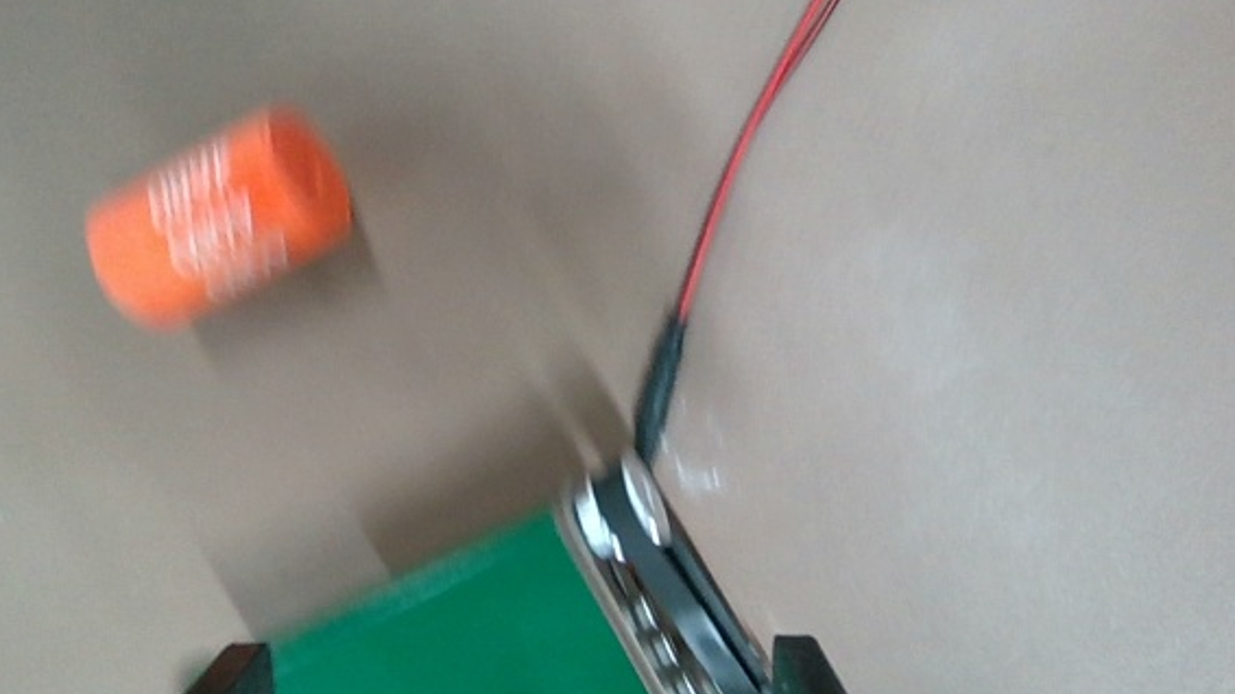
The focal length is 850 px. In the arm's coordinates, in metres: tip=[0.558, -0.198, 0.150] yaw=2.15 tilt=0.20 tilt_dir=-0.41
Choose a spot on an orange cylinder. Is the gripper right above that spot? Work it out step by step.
Orange cylinder: at (247, 206)
Going straight down, the gripper lands at: (600, 477)
Offset right in the image ≈ -0.121 m
Offset up in the image ≈ 0.083 m
Image right, in the arm's axes = (cos(yaw), sin(yaw)) = (cos(2.15), sin(2.15)) = (-0.547, 0.837)
Image up, in the arm's axes = (-sin(yaw), cos(yaw)) = (-0.837, -0.547)
Move = offset right × image right + offset up × image up = -0.121 × (-0.547, 0.837) + 0.083 × (-0.837, -0.547) = (-0.003, -0.147) m
New position = tip + move = (0.558, -0.198) + (-0.003, -0.147) = (0.555, -0.345) m
Distance to move = √((-0.003)² + (-0.147)²) = 0.147 m
Lined up (within 0.02 m)? 0.147 ≥ 0.02, so no
